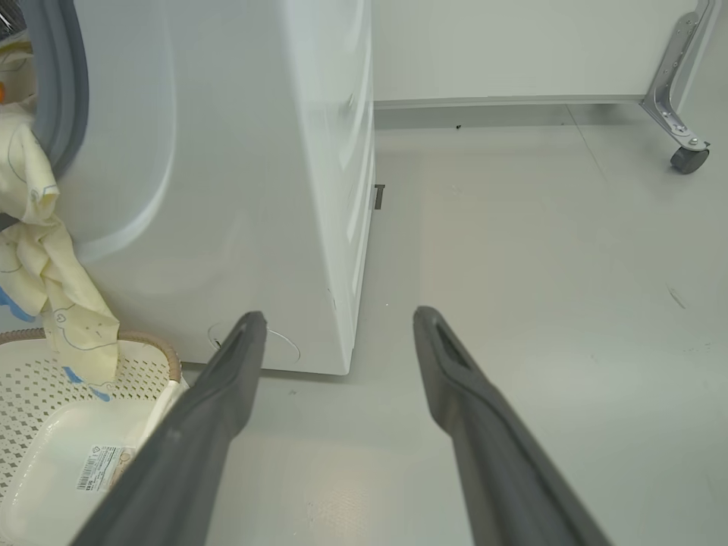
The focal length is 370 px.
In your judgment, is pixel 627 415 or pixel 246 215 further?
pixel 627 415

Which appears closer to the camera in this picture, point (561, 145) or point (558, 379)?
point (558, 379)

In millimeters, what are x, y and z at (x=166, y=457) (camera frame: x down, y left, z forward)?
(31, 33, 61)

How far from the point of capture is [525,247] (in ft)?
2.118

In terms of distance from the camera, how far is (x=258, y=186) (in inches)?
10.04

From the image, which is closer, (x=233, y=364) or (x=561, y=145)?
(x=233, y=364)

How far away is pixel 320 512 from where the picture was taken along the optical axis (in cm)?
39.8

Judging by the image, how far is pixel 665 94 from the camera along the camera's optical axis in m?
0.799

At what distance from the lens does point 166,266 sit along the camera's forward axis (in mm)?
334

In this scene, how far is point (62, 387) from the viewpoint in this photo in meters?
0.465

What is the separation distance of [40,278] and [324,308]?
0.274m

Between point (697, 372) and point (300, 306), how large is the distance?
0.513 m

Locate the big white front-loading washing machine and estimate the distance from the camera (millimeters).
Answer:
(251,152), 235 millimeters

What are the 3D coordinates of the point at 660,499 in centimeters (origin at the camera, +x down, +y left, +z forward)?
(23.6, -30.8, 39.5)

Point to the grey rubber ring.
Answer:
(69,98)

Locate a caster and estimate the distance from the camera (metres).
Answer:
[687, 160], 0.740 metres

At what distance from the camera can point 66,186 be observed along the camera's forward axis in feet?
0.983

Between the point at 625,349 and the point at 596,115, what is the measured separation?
648mm

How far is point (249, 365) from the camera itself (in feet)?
0.289

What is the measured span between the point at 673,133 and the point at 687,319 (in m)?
0.424
